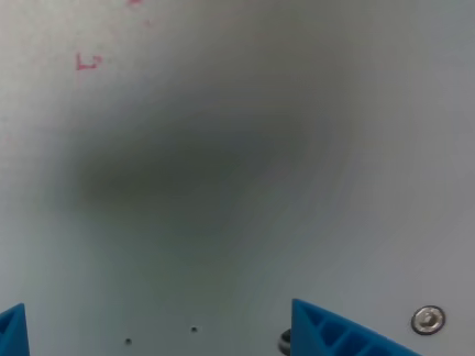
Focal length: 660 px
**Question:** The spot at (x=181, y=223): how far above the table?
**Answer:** 0.0 cm

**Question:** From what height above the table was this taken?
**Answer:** 31.9 cm

